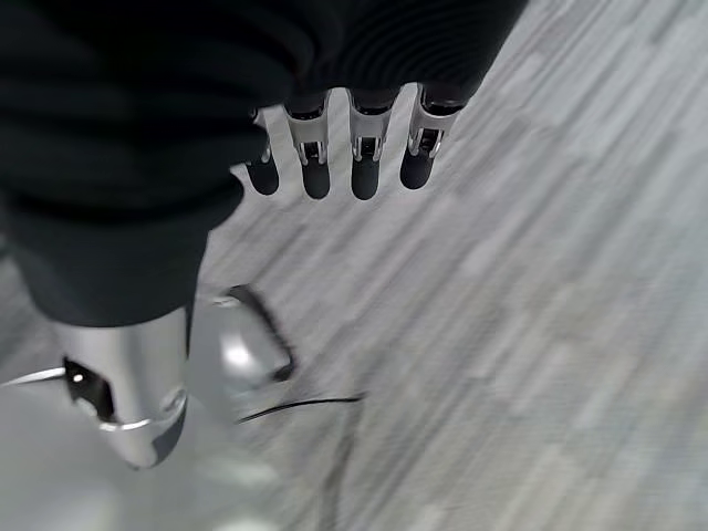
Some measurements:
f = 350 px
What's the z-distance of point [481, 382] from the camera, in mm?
The depth is 589mm.

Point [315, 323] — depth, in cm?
It's 59.1cm away.

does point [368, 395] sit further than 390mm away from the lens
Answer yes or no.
Yes.

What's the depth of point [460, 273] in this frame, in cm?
That's 61.7cm.

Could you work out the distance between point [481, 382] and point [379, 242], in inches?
Roughly 11.5in in a straight line.

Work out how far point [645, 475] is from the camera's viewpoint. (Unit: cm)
Roughly 57.5cm.

